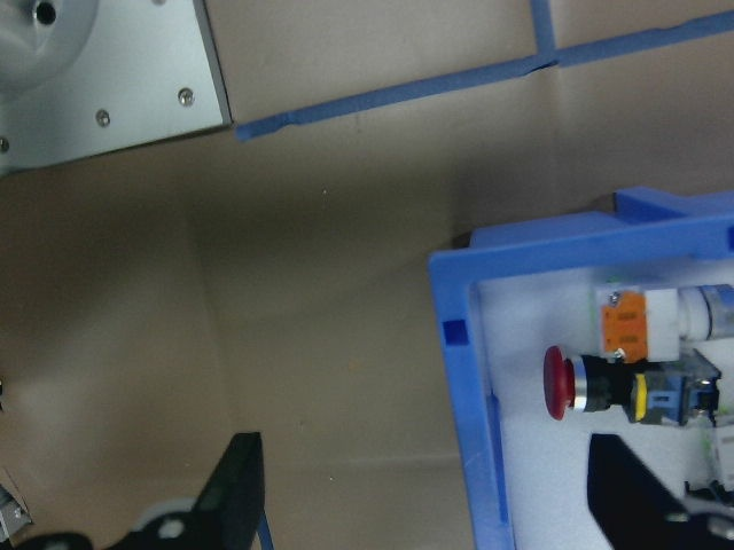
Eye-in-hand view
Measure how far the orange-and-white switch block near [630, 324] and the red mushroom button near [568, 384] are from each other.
The distance is about 41 millimetres.
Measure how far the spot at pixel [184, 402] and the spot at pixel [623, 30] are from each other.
The distance is about 365 millimetres.
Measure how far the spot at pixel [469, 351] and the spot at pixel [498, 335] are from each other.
The distance is about 131 millimetres.
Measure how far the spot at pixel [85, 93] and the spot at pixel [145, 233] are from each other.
The distance is about 96 millimetres.
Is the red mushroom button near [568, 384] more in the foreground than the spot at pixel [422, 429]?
Yes
